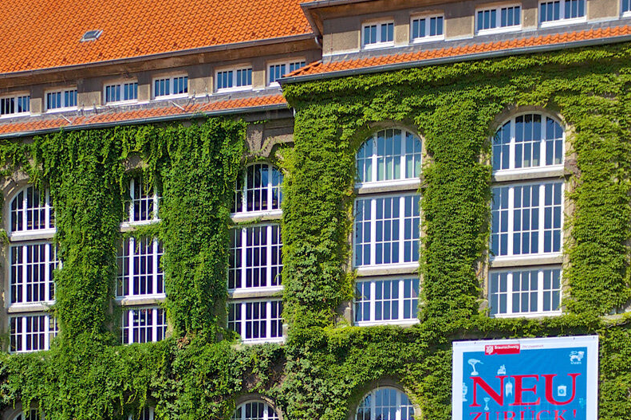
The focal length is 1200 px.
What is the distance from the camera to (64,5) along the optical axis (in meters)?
41.6

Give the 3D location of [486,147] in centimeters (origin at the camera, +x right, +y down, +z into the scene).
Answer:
(447, -165, 3241)

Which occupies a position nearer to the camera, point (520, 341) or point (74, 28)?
point (520, 341)

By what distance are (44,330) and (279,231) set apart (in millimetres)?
7896

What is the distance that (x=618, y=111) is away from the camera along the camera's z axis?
31.7 m

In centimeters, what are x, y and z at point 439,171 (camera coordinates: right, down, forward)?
(328, -101, 3249)

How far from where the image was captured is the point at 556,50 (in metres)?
32.1

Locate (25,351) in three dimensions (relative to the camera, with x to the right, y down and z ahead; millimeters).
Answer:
(-8813, 4286, 35796)

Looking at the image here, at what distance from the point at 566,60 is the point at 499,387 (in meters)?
8.66

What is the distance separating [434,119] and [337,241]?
418cm

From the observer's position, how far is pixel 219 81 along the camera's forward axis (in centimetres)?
3649

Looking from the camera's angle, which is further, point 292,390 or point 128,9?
point 128,9

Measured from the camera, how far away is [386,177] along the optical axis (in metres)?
33.4

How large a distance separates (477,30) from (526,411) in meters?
10.4

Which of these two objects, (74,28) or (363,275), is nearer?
(363,275)

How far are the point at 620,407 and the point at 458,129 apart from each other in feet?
27.1

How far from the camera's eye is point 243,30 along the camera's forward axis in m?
36.9

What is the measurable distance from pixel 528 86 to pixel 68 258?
1406cm

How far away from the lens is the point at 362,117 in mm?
33348

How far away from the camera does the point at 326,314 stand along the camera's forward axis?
107 feet

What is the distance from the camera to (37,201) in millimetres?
36665
